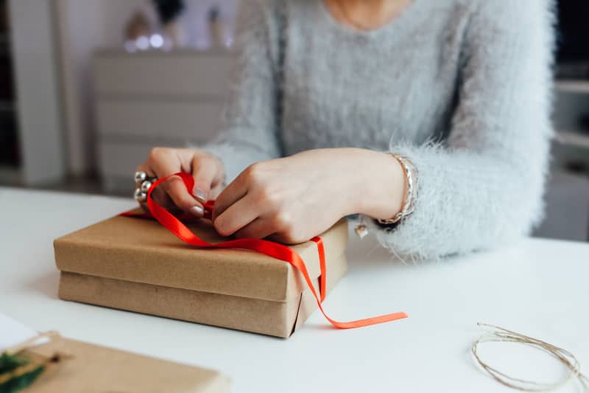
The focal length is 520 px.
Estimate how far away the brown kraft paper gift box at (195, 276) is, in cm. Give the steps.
Edges: (55, 261), (345, 272)
True size: about 23.7 cm
Size in pixels = sqrt((345 - 55)^2 + (272 - 261)^2) = 290 px
Depth = focal length * true size / size in pixels = 520 * 23.7 / 290 = 42.5 cm
